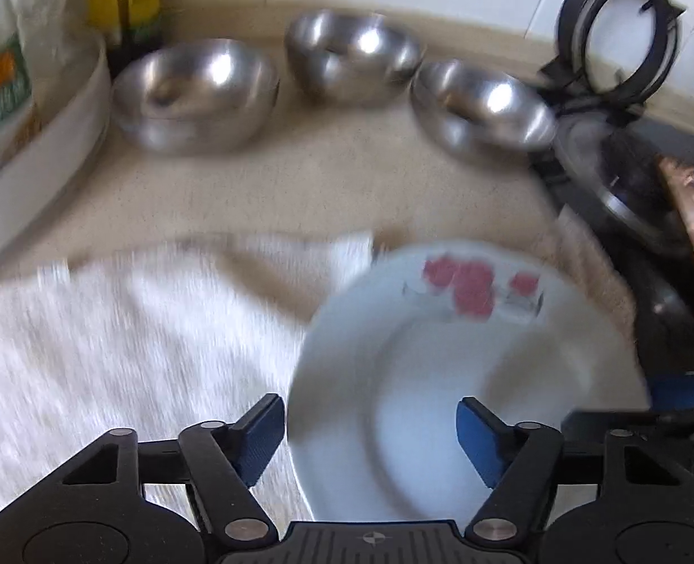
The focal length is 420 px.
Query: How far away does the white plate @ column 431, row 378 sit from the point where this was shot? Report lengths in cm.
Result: 18.1 centimeters
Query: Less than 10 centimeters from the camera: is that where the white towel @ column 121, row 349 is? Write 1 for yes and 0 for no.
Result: 0
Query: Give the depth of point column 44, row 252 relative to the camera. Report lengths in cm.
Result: 21.0 centimeters
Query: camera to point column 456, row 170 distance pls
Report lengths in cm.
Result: 30.5 centimeters
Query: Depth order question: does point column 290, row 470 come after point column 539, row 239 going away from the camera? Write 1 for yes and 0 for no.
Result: 0
